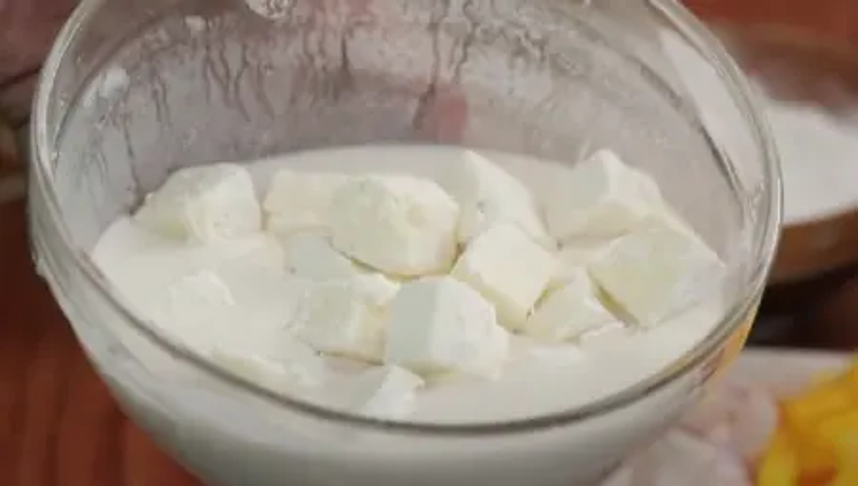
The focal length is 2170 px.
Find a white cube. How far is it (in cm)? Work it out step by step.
Position in the image: (395, 223)
Edges: (332, 208), (454, 239)
Size in the image = √((454 − 332)² + (239 − 208)²) = 126 px
Actual size ≈ 2.9 cm
Distance = focal length × actual size / size in the image = 2170 × 2.9 / 126 = 49.9 cm
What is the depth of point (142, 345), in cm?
44.3
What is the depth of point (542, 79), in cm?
57.4
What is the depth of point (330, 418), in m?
0.424
